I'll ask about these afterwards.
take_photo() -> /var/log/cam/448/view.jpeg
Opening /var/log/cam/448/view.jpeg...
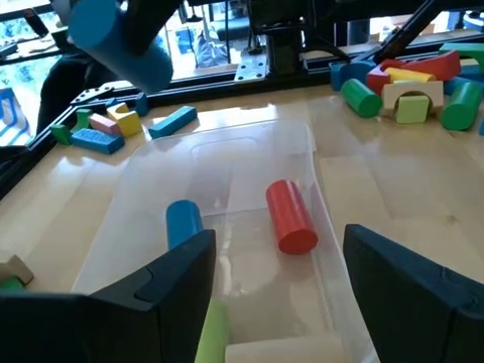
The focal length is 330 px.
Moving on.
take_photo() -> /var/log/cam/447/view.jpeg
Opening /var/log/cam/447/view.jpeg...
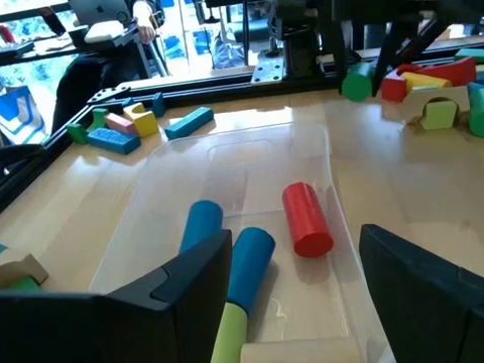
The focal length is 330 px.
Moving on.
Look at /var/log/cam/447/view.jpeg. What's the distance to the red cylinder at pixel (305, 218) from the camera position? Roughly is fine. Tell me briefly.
24 cm from the camera.
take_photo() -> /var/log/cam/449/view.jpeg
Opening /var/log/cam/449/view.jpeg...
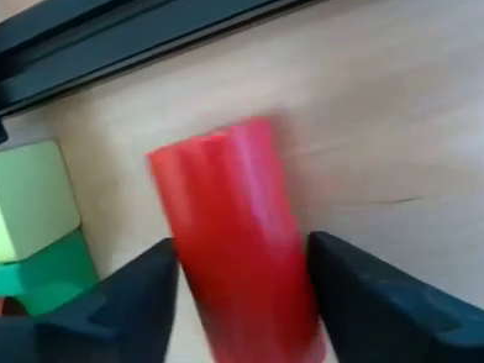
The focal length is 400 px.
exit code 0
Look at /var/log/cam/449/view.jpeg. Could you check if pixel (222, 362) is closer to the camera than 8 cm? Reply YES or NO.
NO
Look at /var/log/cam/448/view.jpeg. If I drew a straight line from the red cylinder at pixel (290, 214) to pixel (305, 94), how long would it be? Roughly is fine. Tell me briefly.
Estimated: 30 cm.
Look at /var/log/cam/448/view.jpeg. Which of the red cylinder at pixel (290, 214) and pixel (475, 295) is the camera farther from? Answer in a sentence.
The red cylinder at pixel (290, 214) is further away.
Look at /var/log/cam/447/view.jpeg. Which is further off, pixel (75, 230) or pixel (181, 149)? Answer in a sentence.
Pixel (181, 149) is further away.
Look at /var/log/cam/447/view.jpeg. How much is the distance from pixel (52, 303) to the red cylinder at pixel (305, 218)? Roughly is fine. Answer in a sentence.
That's roughly 22 cm.
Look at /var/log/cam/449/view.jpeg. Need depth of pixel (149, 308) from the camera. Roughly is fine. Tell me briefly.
About 7 cm from the camera.
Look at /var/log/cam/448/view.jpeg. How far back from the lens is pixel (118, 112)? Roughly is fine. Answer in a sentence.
It's roughly 49 cm from the lens.
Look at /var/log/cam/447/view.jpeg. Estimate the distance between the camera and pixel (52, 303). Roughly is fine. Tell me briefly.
Roughly 4 cm from the viewpoint.
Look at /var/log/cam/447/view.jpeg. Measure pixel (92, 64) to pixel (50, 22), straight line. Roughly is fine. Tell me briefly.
~45 cm
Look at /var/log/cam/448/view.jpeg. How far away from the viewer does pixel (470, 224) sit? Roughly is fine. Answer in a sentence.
Its depth is about 25 cm.
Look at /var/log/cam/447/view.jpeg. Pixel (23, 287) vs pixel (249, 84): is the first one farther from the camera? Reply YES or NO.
NO
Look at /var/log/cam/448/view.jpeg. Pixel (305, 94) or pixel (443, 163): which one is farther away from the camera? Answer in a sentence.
I think pixel (305, 94).
